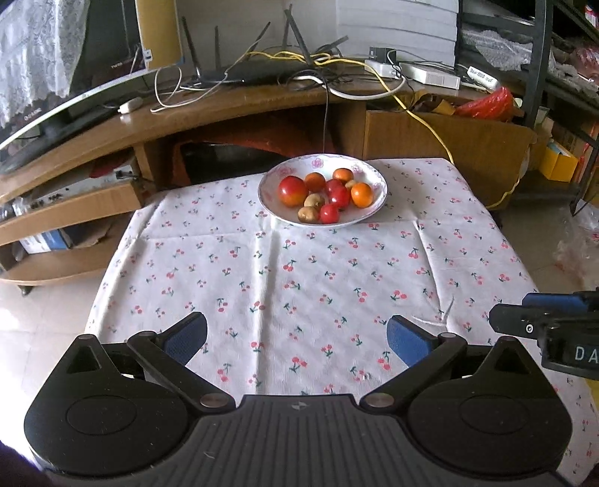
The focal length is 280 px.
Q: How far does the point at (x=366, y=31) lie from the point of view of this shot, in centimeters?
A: 57.0 cm
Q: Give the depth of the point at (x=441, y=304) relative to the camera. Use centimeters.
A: 27.2 cm
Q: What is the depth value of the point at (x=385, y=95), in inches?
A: 16.0 in
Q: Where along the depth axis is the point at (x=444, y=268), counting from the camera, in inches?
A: 11.9 in
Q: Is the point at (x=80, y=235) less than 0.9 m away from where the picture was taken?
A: yep
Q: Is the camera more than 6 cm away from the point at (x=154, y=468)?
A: nope
